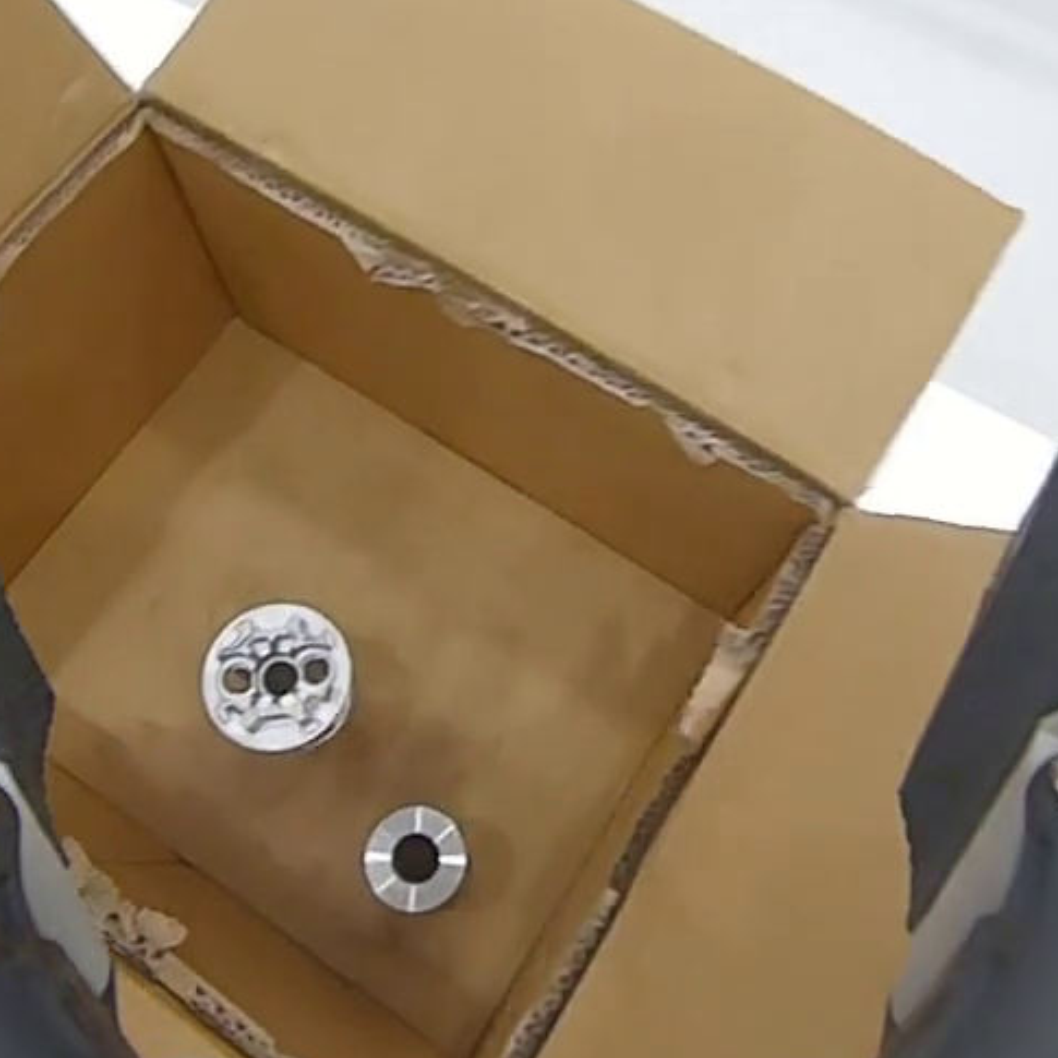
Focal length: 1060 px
To grasp the holed disc, the gripper must open about 5.8 centimetres.
The distance between the lens and the holed disc is 41.5 centimetres.
